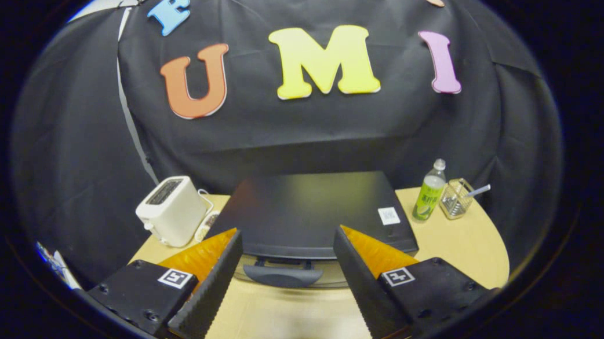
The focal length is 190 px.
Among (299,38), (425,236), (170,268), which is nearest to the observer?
(170,268)

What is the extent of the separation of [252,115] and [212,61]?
0.29 meters

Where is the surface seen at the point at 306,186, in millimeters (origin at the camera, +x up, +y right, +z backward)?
(-38, 9, -362)

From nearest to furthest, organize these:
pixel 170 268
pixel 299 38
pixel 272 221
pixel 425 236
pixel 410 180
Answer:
pixel 170 268 < pixel 272 221 < pixel 425 236 < pixel 299 38 < pixel 410 180

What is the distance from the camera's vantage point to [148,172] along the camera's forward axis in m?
0.67

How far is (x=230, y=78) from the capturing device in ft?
1.75

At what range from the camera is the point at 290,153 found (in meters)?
0.65

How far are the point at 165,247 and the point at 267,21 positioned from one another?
90.8cm

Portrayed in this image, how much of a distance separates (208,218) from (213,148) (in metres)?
0.30

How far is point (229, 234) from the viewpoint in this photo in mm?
135

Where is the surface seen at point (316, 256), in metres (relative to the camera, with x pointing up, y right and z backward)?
(-0.126, 0.020, -0.211)

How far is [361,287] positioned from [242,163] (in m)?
0.65

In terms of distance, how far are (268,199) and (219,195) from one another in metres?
0.38

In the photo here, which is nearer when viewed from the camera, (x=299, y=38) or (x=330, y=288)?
(x=330, y=288)

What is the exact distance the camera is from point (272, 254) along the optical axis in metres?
0.22

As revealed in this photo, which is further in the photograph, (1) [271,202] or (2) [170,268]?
(1) [271,202]

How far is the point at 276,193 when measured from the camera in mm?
350

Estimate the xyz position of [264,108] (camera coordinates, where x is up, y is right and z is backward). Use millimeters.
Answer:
(234, -123, -584)

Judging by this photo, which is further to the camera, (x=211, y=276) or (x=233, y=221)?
(x=233, y=221)

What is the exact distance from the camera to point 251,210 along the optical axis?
0.30 meters

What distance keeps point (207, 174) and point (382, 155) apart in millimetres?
689

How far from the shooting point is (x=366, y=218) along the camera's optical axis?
10.21 inches

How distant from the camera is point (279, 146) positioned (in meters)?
0.64
